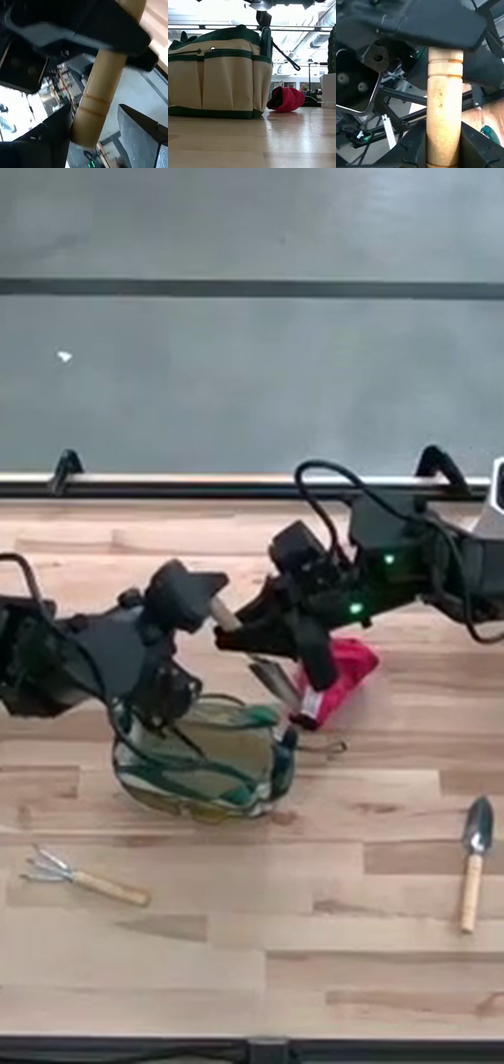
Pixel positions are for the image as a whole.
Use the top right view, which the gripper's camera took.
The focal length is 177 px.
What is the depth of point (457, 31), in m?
0.08
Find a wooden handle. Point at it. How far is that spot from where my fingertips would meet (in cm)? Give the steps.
Where the fingertips would meet: at (442, 126), depth ~ 10.9 cm
Wooden handle: at (442, 161), depth ~ 8.5 cm
Ahead = object depth - fingertip depth = 8.5 - 10.9 = -2.4 cm
Right of the fingertips ~ -0.3 cm
Down from the fingertips ~ 1.3 cm
Straight-line distance = sqrt(ahead**2 + right**2 + down**2) = sqrt((-2.4)**2 + (-0.3)**2 + 1.3**2) = 2.7 cm
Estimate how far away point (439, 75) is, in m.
0.09
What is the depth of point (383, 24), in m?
0.09
